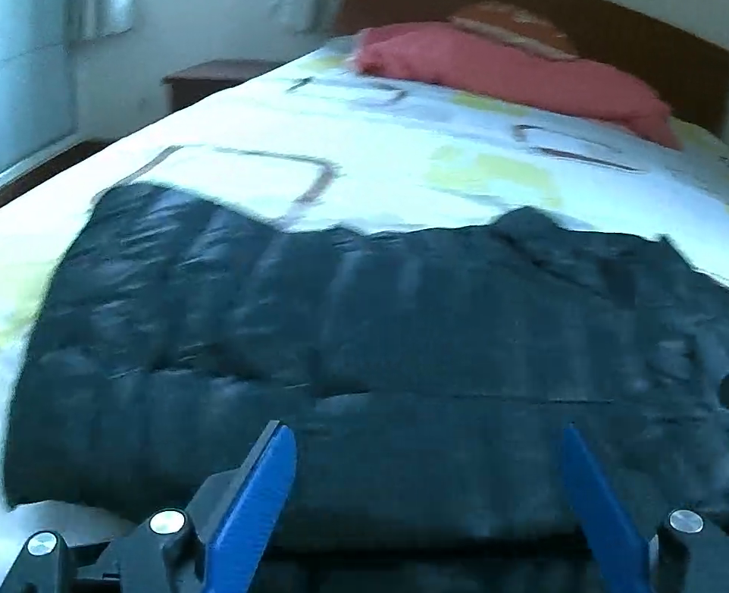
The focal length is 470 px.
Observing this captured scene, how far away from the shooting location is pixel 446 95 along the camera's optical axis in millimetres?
921

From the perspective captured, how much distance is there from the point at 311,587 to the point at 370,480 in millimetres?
49

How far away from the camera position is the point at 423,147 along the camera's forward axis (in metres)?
0.587

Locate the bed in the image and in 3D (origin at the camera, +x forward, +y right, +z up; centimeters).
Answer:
[445,163], at (54.5, 9.5, 16.2)

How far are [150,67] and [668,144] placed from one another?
1.953 m

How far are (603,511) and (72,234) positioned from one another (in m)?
0.405

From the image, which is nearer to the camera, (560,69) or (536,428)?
(536,428)

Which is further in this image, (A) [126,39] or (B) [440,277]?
(A) [126,39]

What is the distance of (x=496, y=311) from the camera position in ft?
0.890

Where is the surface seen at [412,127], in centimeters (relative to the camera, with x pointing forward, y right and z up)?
(66.8, 6.7, 25.6)

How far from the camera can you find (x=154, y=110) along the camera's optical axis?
1798 millimetres

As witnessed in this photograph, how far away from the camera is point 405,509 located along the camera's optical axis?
164 mm

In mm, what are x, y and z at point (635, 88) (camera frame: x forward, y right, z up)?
(1003, 702, 572)

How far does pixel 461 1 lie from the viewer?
52.07 inches

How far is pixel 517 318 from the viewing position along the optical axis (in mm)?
268

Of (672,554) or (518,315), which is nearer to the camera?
(672,554)

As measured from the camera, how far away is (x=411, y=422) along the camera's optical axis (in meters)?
0.199

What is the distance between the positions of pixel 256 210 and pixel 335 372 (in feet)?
0.725
